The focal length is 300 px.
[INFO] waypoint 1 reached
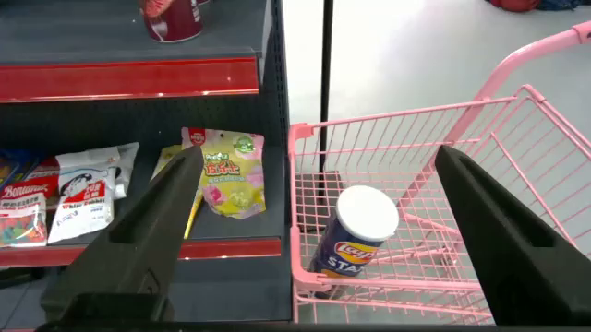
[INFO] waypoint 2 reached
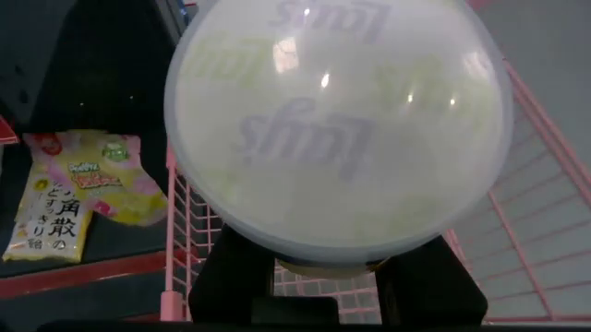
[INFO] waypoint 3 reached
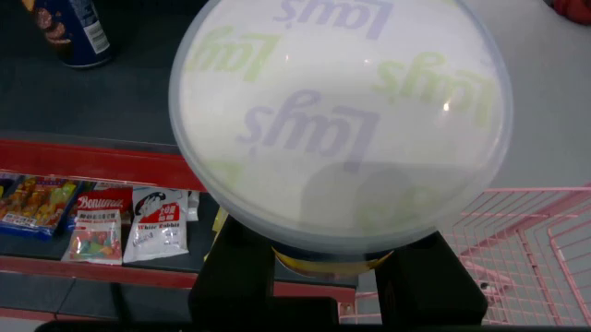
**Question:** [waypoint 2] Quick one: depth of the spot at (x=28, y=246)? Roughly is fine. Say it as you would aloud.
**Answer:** fifty-three centimetres

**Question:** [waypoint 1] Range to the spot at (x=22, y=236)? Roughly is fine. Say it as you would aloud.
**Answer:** sixty-seven centimetres

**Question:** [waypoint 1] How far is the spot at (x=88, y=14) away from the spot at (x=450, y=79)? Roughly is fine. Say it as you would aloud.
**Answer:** two hundred nine centimetres

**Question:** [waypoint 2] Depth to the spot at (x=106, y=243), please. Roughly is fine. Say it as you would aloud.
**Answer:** fifty-five centimetres

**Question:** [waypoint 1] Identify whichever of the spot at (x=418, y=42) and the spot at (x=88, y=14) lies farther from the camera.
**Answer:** the spot at (x=418, y=42)

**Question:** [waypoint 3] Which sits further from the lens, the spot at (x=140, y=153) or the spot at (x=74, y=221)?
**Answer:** the spot at (x=74, y=221)

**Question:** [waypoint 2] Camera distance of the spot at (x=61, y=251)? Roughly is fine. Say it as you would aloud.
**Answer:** fifty-three centimetres

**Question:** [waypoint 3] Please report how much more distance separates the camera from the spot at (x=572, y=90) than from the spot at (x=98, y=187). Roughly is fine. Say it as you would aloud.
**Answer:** one hundred nineteen centimetres

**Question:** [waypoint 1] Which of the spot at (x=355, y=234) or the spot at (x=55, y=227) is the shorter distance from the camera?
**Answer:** the spot at (x=355, y=234)

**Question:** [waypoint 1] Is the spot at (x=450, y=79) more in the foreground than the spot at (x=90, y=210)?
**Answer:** no

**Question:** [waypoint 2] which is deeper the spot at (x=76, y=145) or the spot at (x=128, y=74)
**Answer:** the spot at (x=128, y=74)

